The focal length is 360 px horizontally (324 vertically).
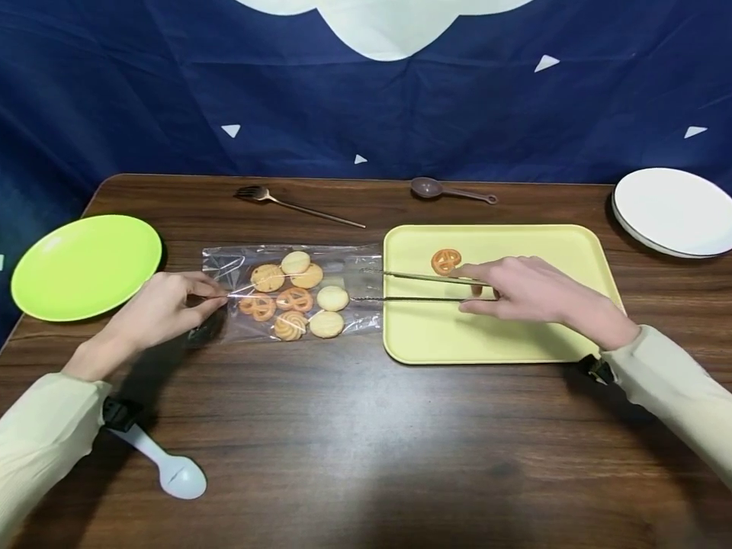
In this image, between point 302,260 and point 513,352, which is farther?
point 302,260

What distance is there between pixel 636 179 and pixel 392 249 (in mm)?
391

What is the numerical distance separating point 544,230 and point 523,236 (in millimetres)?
34

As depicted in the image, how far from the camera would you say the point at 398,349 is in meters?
0.427

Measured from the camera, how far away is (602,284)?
45.0 cm

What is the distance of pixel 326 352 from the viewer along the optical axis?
1.460 ft

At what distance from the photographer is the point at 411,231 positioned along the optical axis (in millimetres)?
513

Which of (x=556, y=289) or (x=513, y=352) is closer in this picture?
(x=556, y=289)

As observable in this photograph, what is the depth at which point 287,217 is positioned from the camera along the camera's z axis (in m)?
0.556

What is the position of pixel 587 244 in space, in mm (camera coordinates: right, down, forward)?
(316, -48, 483)

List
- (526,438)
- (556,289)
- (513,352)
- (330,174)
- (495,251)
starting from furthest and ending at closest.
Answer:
1. (330,174)
2. (495,251)
3. (513,352)
4. (526,438)
5. (556,289)

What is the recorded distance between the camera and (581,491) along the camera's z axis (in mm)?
345

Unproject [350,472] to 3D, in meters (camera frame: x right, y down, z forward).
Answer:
(-0.016, 0.226, 0.374)

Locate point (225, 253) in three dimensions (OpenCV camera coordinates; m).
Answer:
(-0.190, -0.032, 0.511)

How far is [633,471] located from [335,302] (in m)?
0.389

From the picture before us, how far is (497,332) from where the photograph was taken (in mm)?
434

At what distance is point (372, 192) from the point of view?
0.570 metres

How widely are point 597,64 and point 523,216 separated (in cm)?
22.5

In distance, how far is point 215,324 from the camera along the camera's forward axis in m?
0.463

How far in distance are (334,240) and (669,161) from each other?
530 mm

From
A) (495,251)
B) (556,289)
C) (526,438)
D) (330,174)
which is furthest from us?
(330,174)

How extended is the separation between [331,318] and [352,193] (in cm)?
23.4
